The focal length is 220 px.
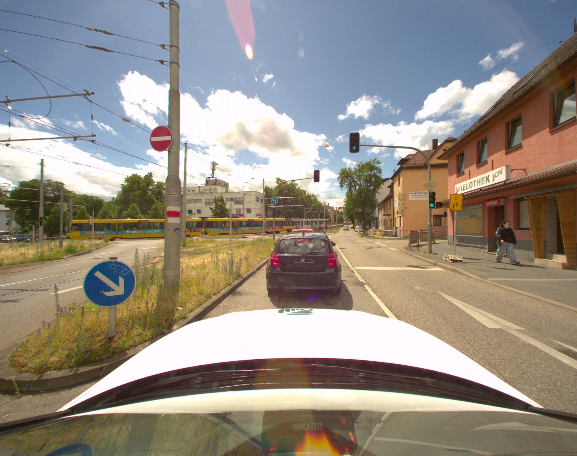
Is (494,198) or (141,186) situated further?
(141,186)

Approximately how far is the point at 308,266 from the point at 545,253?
9574 mm

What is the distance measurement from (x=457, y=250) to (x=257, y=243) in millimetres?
12348

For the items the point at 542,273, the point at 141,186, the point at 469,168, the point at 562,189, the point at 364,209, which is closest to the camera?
the point at 542,273

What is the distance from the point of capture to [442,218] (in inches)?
1003

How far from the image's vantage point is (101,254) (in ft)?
44.6

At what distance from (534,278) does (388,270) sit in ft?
12.0

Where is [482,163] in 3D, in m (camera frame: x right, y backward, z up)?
(10.11, -11.48, 3.32)

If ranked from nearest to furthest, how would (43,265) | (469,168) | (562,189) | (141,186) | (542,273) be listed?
(542,273), (562,189), (43,265), (469,168), (141,186)

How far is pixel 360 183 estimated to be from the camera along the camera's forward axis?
38.6 m

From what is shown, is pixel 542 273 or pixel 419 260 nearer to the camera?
pixel 542 273

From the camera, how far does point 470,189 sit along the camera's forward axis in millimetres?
11220

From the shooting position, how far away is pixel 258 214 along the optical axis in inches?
2725

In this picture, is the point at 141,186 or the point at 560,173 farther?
the point at 141,186

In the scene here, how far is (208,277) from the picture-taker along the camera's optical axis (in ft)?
19.3

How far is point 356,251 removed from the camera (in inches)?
532

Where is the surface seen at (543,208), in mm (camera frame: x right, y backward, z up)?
(9283, -7979, 647)

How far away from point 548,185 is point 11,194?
106m

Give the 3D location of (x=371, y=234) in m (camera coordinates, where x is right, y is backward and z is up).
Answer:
(10.91, -29.68, -1.03)

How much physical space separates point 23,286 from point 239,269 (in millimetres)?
6005

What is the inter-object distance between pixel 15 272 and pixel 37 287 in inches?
153

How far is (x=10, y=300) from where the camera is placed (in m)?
4.80

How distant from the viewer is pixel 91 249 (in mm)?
15421
